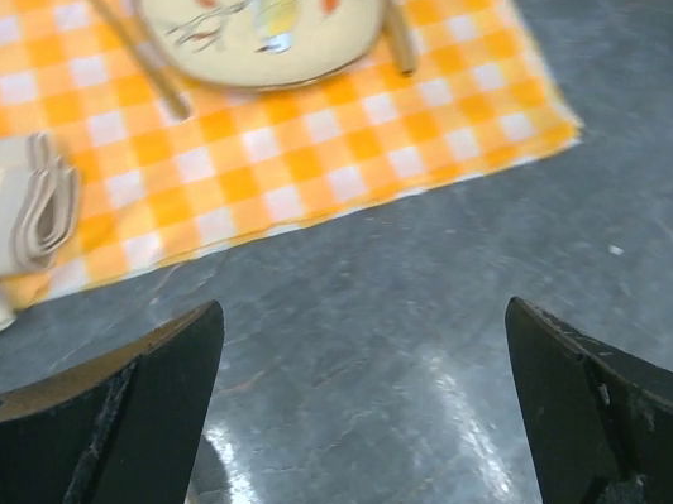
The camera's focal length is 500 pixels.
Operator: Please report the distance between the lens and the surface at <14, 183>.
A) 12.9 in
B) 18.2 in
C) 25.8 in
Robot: A) 12.9 in
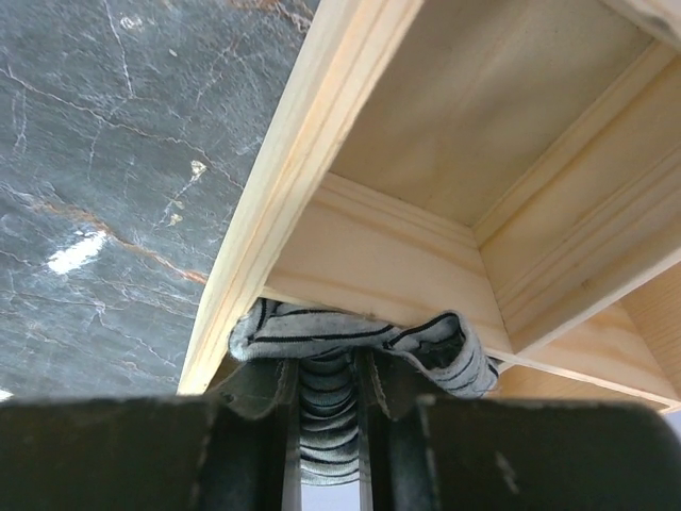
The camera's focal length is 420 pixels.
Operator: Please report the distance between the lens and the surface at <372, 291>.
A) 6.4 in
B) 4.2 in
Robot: B) 4.2 in
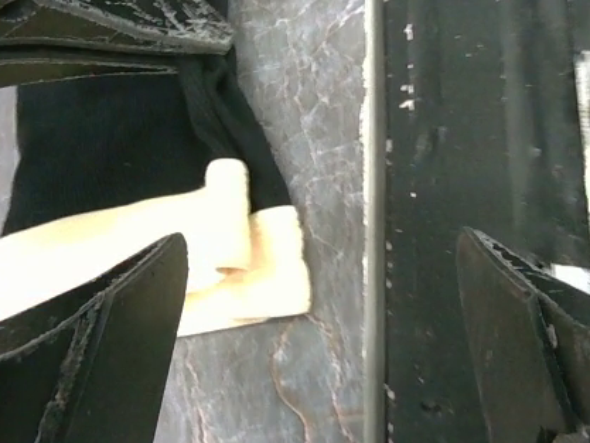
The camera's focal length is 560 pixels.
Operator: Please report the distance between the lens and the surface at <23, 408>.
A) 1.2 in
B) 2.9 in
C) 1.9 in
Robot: B) 2.9 in
